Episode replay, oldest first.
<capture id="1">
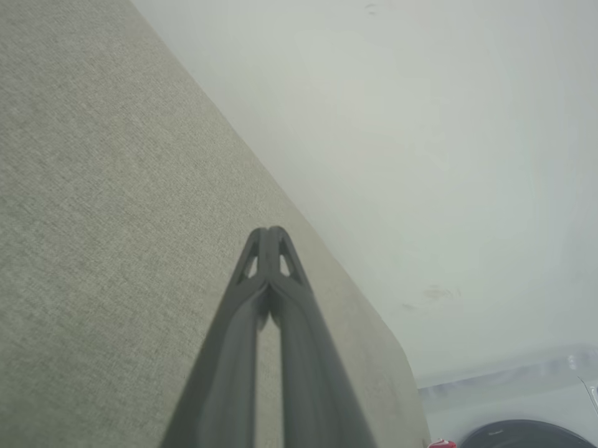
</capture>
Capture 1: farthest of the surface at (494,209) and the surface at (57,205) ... The surface at (494,209).
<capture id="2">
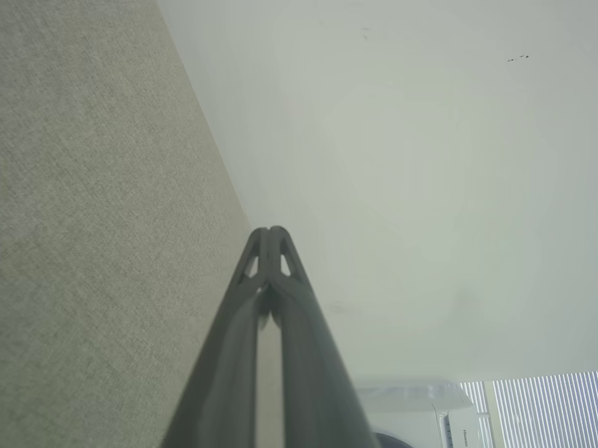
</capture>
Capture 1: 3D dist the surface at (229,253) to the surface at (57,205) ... 131 mm.
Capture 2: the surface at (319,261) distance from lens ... 804 mm.
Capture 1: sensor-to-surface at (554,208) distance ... 690 mm.
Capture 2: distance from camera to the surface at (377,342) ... 995 mm.
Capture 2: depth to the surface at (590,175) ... 621 mm.
